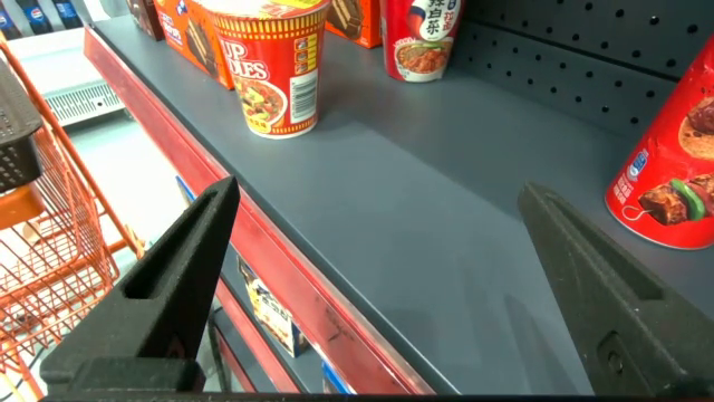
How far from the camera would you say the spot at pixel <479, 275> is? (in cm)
The camera is 21.5 cm from the spot at pixel <479, 275>.
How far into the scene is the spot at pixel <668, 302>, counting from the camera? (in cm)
The depth is 7.4 cm.
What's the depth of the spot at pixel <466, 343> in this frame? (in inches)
The camera is 7.5 in from the spot at pixel <466, 343>.
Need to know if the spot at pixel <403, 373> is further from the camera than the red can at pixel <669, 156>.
no
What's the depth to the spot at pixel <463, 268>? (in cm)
It's roughly 21.7 cm from the lens.
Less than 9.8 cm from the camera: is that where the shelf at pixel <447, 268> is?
no
